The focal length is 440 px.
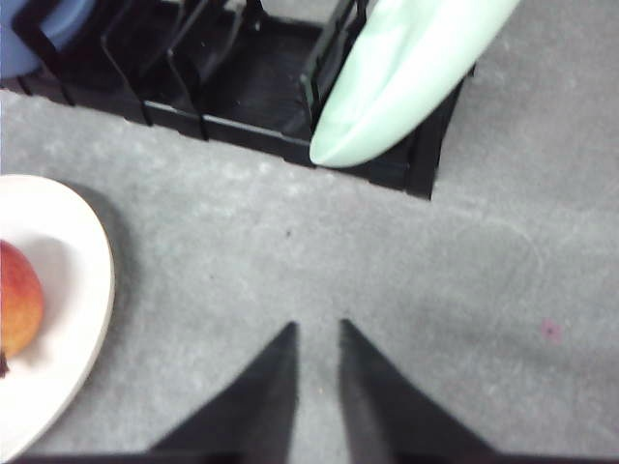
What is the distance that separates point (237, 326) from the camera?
0.844ft

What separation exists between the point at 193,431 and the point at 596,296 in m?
0.233

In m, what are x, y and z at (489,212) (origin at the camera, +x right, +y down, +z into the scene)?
(0.103, -0.011, 0.264)

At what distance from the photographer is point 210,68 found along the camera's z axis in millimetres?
305

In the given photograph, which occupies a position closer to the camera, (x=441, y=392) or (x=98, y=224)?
(x=441, y=392)

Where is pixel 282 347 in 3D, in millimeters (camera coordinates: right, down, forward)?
(-9, 28, 107)

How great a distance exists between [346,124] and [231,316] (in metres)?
0.132

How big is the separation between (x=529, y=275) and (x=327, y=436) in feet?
0.459

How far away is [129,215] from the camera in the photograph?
0.997 feet

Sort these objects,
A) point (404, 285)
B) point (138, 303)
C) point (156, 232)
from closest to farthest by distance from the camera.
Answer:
point (404, 285) → point (138, 303) → point (156, 232)

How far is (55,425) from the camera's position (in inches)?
9.79

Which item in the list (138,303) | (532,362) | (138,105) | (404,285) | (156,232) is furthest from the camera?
(138,105)

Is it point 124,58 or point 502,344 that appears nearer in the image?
point 502,344

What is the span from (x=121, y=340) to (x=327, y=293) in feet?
0.419

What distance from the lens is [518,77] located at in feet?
0.998

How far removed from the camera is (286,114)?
31.4 cm

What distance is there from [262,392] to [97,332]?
0.696 feet

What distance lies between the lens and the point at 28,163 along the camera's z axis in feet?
1.114

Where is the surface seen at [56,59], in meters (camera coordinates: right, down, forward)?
(-0.198, -0.130, 0.332)

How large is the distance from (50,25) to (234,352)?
28.0 centimetres

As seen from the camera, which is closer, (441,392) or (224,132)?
(441,392)

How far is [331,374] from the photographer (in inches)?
9.34

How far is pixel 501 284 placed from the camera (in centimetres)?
24.4
